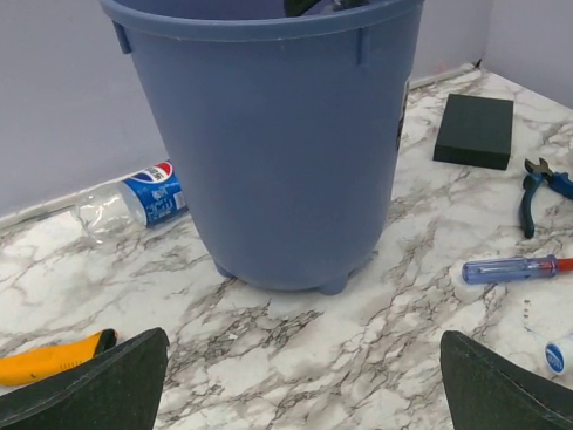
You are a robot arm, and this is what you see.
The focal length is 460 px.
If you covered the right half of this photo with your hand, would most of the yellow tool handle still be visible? yes
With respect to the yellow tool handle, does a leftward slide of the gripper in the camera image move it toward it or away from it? toward it
